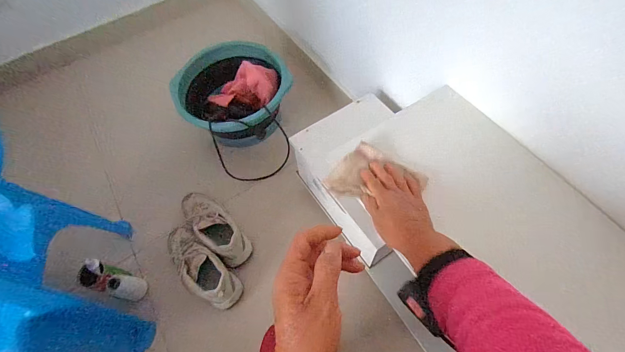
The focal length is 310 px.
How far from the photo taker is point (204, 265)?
0.754m

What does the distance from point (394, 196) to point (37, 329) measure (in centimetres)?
70.8

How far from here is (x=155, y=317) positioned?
0.841 meters

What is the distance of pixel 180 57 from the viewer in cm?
128.5

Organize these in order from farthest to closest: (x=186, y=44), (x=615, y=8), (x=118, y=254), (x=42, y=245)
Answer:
(x=186, y=44)
(x=118, y=254)
(x=42, y=245)
(x=615, y=8)

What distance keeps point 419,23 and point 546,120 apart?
14.42 inches

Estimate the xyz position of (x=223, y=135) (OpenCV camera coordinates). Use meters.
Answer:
(-0.246, -0.112, 0.844)

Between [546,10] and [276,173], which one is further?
[276,173]

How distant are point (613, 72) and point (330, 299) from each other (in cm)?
59.4

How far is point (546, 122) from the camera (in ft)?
1.993

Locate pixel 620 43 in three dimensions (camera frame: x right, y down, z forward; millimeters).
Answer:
(480, -207, 469)

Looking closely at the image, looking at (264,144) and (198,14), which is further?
(198,14)

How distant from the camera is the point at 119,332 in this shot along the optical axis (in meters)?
0.743

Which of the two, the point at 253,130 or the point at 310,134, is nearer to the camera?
the point at 310,134

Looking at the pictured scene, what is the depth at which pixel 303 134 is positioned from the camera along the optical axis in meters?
0.749

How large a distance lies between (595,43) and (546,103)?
12.4 cm

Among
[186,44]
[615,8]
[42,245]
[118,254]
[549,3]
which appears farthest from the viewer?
[186,44]

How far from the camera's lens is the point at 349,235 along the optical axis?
30.38 inches

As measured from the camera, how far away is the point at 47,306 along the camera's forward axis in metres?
0.612

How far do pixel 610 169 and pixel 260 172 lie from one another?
0.798m

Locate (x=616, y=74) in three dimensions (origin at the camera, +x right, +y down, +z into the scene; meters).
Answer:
(0.489, -0.164, 0.484)

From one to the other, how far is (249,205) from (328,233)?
2.288 ft

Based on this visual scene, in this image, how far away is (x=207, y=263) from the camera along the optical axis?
2.478 ft
